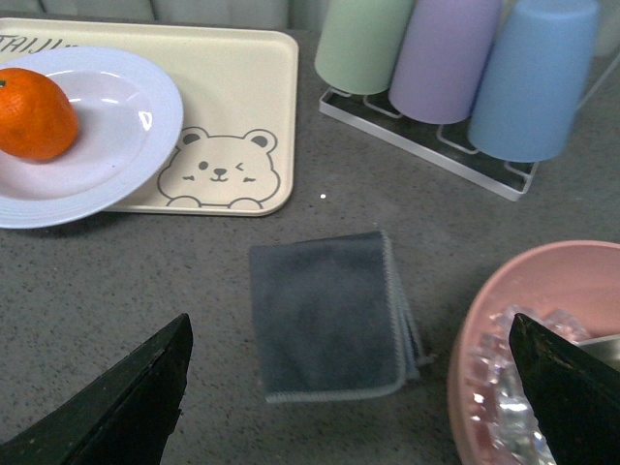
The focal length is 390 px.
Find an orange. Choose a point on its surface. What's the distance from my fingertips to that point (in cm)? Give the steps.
Where the fingertips would meet: at (340, 324), depth ≈ 10.0 cm
Orange: at (40, 125), depth ≈ 32.4 cm
Forward = object depth - fingertip depth = 32.4 - 10.0 = 22.4 cm
Right of the fingertips ≈ -23.7 cm
Down from the fingertips ≈ -11.8 cm
Total distance = sqrt(forward^2 + right^2 + down^2) = sqrt(22.4^2 + (-23.7)^2 + (-11.8)^2) = 34.7 cm
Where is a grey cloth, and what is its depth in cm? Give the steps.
Pixel: (339, 338)
Edges: (327, 238), (347, 399)
Size in pixels = sqrt((347 - 327)^2 + (399 - 238)^2) = 162 px
Real size ≈ 12.3 cm
Distance from the camera = focal length * real size / size in pixels = 390 * 12.3 / 162 = 29.6 cm
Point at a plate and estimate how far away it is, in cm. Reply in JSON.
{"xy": [128, 104], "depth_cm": 41.0}
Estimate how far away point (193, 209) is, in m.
0.334
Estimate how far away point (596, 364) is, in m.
0.080
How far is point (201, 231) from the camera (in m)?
0.340
